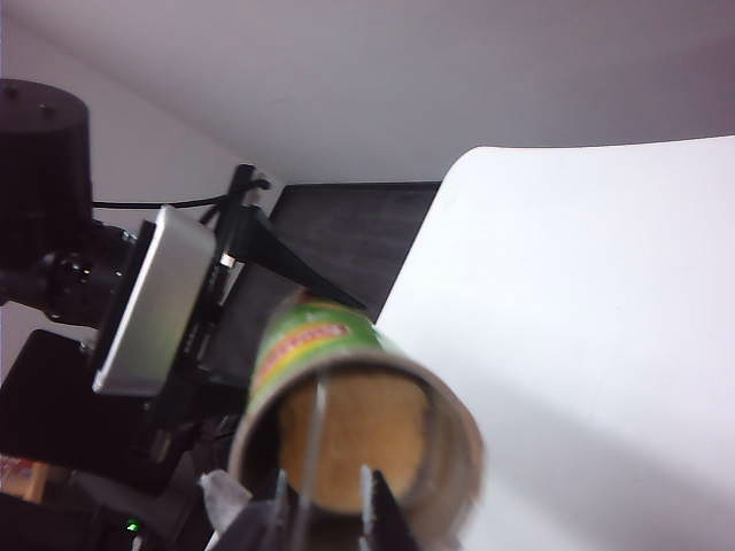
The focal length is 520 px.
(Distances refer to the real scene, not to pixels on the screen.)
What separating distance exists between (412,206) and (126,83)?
1521 mm

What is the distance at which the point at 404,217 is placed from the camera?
7.172 ft

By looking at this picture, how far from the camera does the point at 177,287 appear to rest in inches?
8.36

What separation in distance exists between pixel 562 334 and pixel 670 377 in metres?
0.099

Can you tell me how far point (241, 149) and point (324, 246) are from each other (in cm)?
67.6

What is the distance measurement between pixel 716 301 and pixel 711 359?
42 millimetres

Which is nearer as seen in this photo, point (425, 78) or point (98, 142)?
point (425, 78)

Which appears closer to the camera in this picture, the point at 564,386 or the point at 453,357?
the point at 564,386

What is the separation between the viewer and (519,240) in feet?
1.772

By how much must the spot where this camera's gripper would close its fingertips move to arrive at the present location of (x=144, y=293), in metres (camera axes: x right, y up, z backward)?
(-0.081, 0.030, -0.108)

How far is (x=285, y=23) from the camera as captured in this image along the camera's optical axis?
135.7 centimetres

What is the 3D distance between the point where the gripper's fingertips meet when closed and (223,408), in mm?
208

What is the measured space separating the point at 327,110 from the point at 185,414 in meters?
1.651

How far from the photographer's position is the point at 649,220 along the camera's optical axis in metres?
0.426

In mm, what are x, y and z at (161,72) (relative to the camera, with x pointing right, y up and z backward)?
(-874, 826, -2158)

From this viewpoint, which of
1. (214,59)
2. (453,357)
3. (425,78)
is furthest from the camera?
(214,59)

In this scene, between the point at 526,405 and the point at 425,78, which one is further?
the point at 425,78

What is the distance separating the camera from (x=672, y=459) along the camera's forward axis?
1.088 feet

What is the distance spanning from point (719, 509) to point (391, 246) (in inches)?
74.75

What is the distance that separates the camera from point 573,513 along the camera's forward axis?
366 millimetres

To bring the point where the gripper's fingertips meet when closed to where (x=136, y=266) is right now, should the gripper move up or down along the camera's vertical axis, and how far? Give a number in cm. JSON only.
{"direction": "up", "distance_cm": 4.0}

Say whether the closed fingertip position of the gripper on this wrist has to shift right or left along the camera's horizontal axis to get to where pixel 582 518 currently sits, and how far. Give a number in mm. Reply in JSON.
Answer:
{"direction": "right", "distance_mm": 152}

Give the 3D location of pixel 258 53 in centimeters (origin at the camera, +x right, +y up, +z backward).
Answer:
(-34.9, 67.0, -159.2)

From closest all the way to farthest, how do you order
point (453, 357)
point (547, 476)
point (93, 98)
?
point (547, 476) → point (453, 357) → point (93, 98)

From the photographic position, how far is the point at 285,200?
3675 millimetres

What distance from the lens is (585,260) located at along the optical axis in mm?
460

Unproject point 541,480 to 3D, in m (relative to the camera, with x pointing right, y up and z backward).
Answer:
(0.127, -0.157, -0.398)
